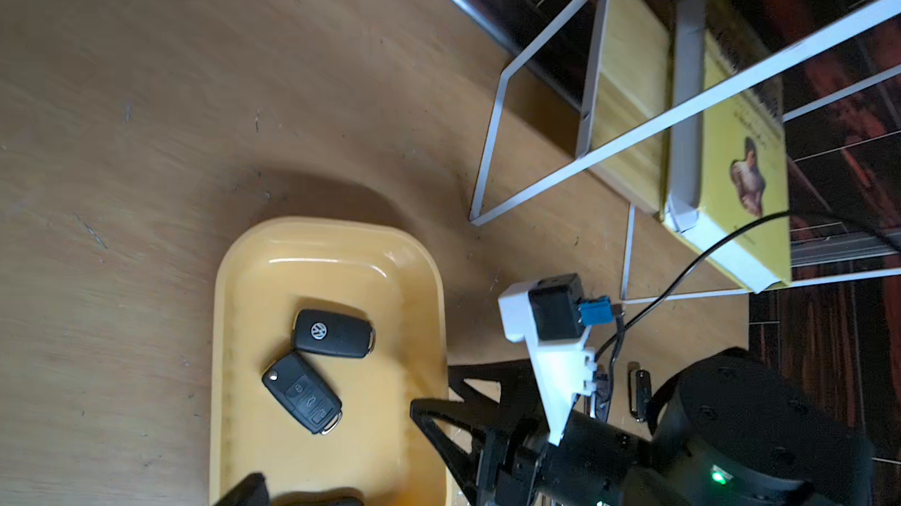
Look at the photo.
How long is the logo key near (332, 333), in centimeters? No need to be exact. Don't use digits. seven centimetres
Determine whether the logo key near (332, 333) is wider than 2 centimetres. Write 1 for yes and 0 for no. 1
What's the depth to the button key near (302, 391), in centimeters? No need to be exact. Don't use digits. twenty-nine centimetres
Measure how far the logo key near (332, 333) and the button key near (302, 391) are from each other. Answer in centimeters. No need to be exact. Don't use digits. five centimetres
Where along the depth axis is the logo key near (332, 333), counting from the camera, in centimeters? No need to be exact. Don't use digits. thirty-one centimetres
